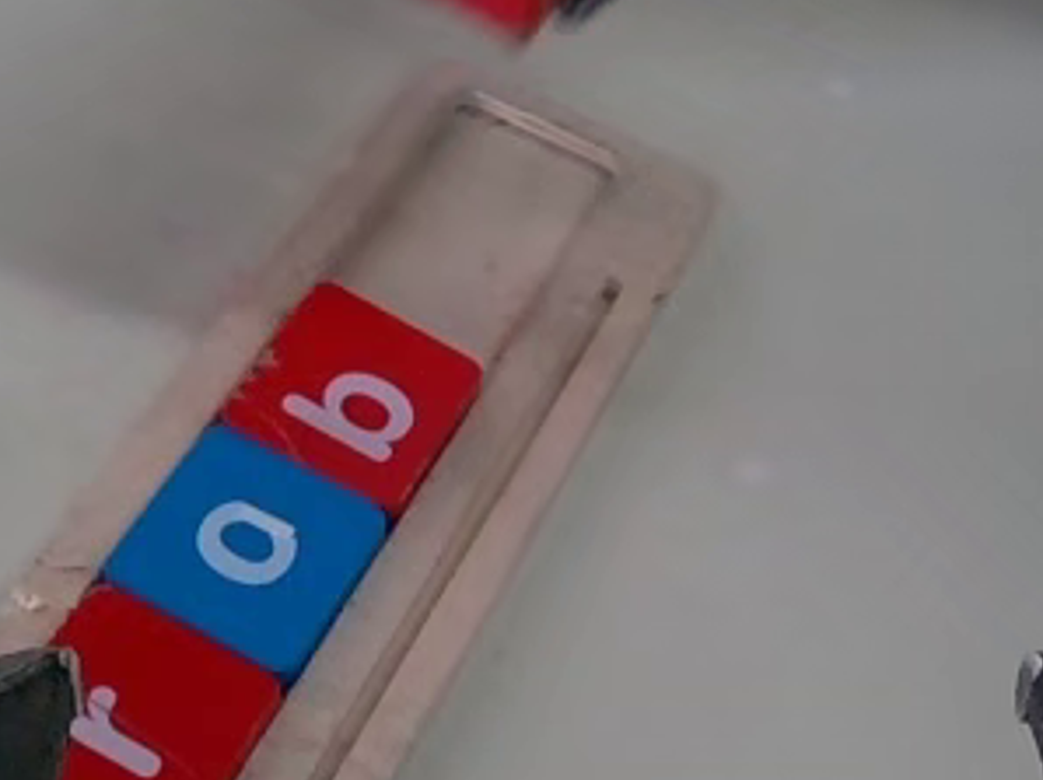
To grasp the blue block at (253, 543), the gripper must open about 3 cm.
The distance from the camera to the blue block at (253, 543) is 20 cm.
